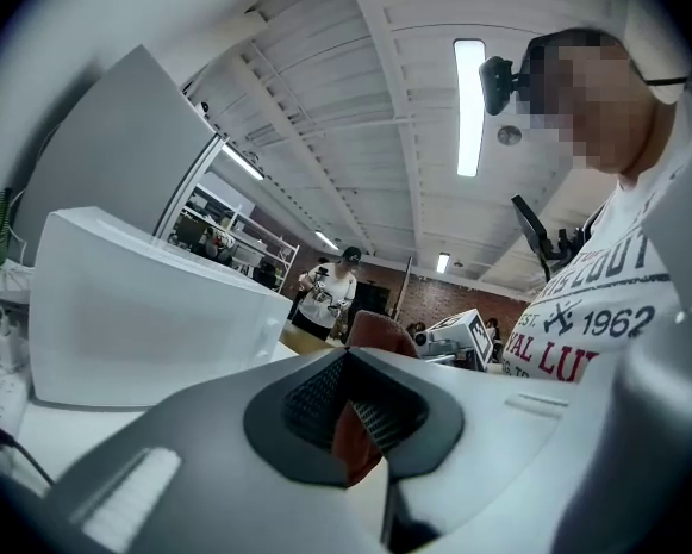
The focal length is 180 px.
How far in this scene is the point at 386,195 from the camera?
9.480ft

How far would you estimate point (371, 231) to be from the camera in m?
4.520

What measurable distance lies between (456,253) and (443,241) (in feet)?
2.009

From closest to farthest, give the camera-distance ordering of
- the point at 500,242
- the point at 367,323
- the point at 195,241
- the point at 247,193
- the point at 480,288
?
the point at 367,323
the point at 195,241
the point at 500,242
the point at 247,193
the point at 480,288

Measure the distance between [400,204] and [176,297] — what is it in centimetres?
330.2

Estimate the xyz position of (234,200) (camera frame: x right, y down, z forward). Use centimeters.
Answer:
(-279.5, -186.8, 380.2)

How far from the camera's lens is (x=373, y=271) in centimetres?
508.5

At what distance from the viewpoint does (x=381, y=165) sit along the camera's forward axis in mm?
2218

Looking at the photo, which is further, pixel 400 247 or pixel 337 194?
pixel 400 247

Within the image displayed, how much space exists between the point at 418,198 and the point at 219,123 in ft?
11.518

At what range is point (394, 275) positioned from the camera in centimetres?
488.0

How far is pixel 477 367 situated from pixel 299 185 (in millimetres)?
3971

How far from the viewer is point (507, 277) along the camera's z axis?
3564 mm

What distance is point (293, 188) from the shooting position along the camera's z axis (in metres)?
3.615

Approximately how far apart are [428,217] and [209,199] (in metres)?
4.103

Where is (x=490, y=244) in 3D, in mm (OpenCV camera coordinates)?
(2871, -595, 2997)

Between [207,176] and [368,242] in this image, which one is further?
[368,242]

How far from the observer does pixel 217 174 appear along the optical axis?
2.987 meters

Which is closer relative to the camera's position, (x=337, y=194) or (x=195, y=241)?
(x=195, y=241)

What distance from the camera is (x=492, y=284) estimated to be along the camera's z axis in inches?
167.29

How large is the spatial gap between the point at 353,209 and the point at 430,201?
168.8cm

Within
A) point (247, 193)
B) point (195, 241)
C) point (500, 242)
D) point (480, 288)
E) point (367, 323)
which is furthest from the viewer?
point (480, 288)

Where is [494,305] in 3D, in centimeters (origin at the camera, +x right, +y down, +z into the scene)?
(394.3, 82.1, 400.2)
